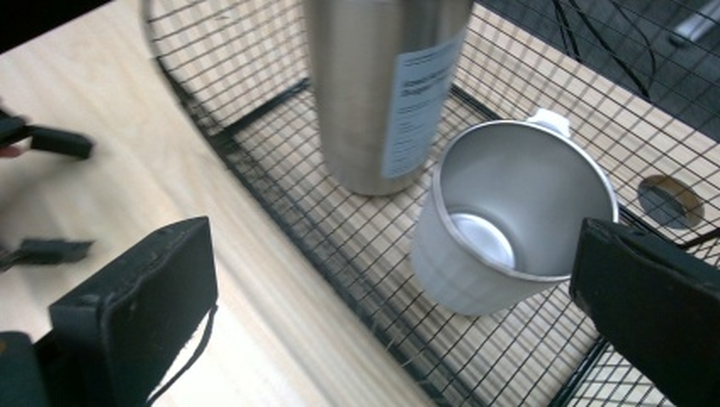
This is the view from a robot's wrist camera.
From the lens, pixel (x=82, y=94) is about 14.0 inches away.
In the real scene, pixel (x=82, y=94) and pixel (x=114, y=26) are separated by 3.8 inches, point to point.
A string stretched from pixel (x=258, y=380) to pixel (x=345, y=185) would measure 5.8 inches.
The segment joining pixel (x=185, y=75) and pixel (x=269, y=51) has a length of 3.4 inches.
